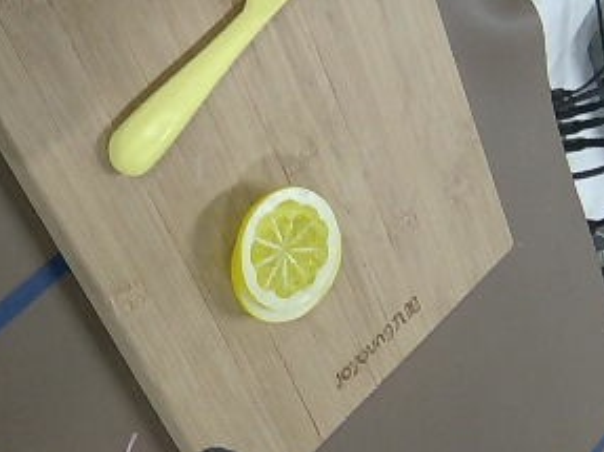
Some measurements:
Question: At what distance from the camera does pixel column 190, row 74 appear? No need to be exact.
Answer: It's about 16 inches away.

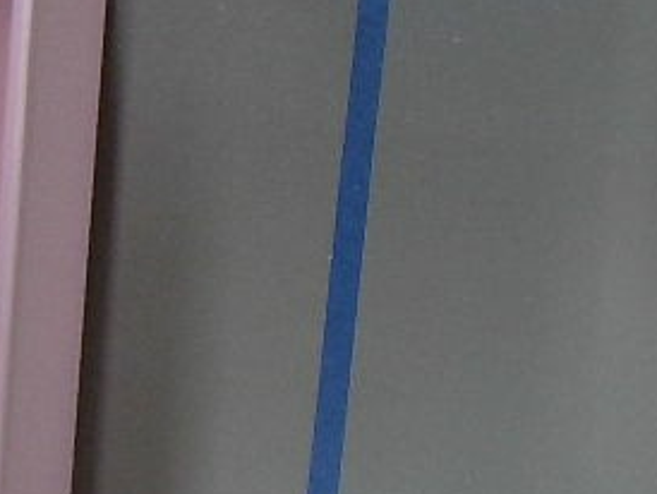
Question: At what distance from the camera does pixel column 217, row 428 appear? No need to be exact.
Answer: It's about 14 inches away.

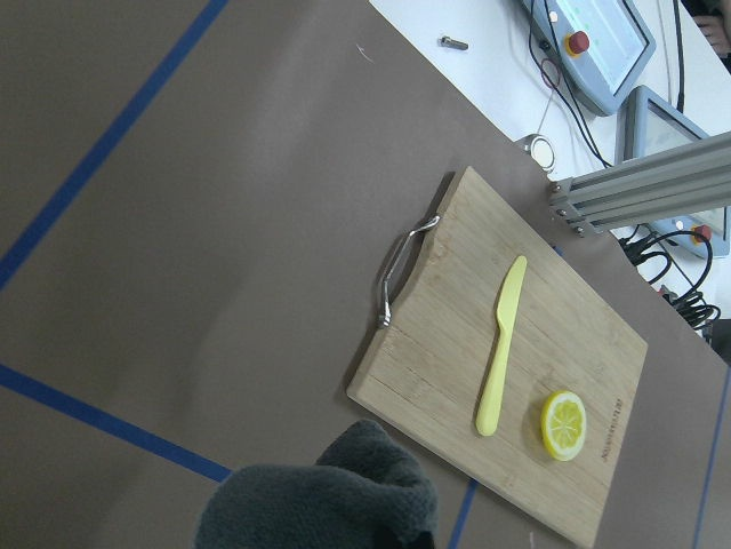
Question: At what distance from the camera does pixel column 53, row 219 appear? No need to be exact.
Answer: It's about 12 inches away.

